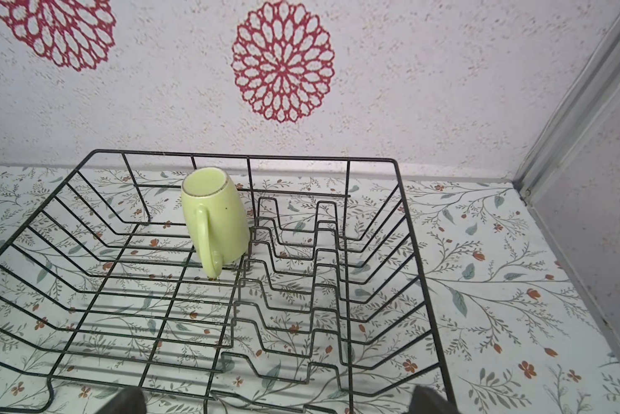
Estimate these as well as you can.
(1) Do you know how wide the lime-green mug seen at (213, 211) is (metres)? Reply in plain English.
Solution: A gripper closing on the lime-green mug seen at (213, 211) needs an opening of about 0.076 metres.
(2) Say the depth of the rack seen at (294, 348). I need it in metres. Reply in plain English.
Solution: In camera coordinates, the rack seen at (294, 348) has a depth of 0.342 metres.
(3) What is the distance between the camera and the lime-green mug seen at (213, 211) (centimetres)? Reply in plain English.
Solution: The lime-green mug seen at (213, 211) appears at a camera distance of 33.9 centimetres.
